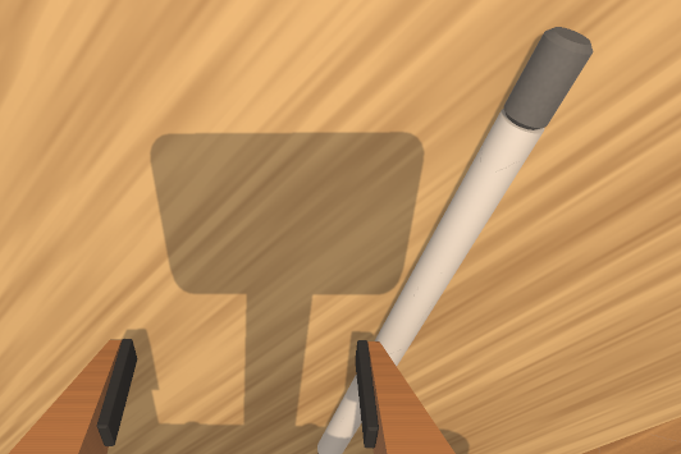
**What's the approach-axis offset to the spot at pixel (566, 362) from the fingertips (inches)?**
0.4

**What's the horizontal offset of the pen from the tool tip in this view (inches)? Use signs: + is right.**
+1.7

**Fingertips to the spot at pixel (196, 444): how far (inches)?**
2.7

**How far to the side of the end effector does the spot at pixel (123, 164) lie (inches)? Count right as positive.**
-0.9

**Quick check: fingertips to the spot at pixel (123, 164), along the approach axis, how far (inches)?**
0.3

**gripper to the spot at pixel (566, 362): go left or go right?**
right

